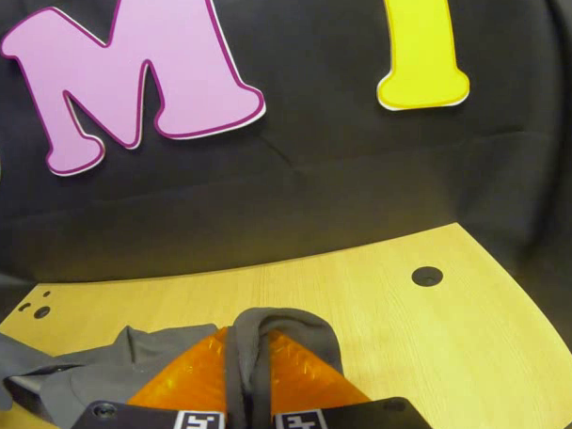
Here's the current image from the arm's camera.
### Estimate the distance between the camera and the light wooden table at (436, 354).
1) 501 millimetres
2) 309 millimetres
2)

### The point at (238, 269) and the light wooden table at (436, 354): distance?
1) 218 millimetres
2) 406 millimetres
3) 757 millimetres
4) 117 millimetres
2)

### Has the point at (422, 239) got more than 400 millimetres of space between it and the camera?
1) Yes
2) No
1)

### how far away is the point at (238, 269) from the camera in this shot
1) 584 millimetres
2) 127 millimetres
3) 273 millimetres
1)

### Where along the depth axis is the point at (317, 118), counting from the camera?
1) 241 millimetres
2) 386 millimetres
2)

### Could you tell me how far apart the point at (456, 200) and the point at (420, 402) really are?
1) 408 millimetres
2) 1758 millimetres
3) 3646 millimetres
4) 847 millimetres
1)

### Where along the depth axis is the point at (456, 200), counting from the camera?
1) 340 millimetres
2) 515 millimetres
2)

### From the camera, how far is the point at (263, 361)?
1) 230 millimetres
2) 905 millimetres
3) 116 millimetres
4) 456 millimetres
3)

